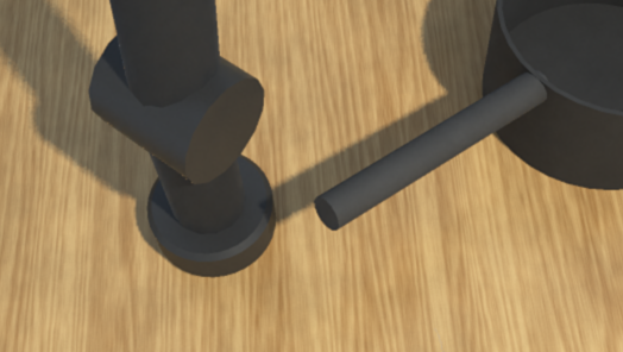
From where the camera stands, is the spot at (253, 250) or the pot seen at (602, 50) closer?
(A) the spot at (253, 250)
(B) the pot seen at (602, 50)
A
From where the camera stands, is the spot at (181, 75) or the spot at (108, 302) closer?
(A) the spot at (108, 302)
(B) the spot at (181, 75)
B
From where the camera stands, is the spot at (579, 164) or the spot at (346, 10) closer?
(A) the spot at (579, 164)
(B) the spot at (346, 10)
A
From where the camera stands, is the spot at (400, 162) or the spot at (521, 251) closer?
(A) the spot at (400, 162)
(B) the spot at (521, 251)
A
